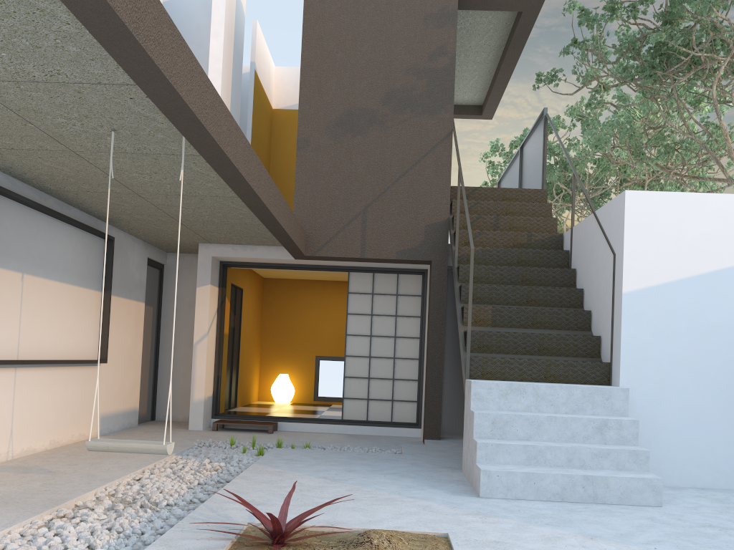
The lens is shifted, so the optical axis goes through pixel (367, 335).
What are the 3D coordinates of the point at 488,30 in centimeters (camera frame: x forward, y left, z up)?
(821, -158, 395)

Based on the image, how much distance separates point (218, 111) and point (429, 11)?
186 inches

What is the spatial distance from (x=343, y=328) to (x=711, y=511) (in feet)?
23.4

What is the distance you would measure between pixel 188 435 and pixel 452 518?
4.17 metres

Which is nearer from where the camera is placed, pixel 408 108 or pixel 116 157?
pixel 116 157

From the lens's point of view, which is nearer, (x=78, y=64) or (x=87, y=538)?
(x=78, y=64)

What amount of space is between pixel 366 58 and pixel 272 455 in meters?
4.58

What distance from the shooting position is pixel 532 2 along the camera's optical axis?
23.7 ft

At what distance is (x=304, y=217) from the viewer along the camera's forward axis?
23.3ft

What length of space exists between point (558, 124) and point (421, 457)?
1020cm

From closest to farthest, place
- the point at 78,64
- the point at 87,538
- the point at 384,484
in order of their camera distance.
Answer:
the point at 78,64, the point at 87,538, the point at 384,484

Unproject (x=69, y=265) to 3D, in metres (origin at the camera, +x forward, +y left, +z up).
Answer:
(5.71, 2.69, 0.63)

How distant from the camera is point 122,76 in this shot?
295 centimetres

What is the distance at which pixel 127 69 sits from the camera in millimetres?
2549

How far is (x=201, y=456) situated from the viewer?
5.67 metres

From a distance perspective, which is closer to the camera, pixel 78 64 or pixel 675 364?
pixel 78 64

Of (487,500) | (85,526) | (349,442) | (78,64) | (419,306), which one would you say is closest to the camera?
(78,64)

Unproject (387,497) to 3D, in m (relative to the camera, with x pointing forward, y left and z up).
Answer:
(3.95, -0.13, -1.02)

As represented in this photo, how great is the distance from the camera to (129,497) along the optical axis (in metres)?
4.02

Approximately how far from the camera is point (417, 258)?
704cm

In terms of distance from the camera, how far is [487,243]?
655 cm

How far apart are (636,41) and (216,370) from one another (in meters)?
6.29

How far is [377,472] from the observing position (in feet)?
15.8
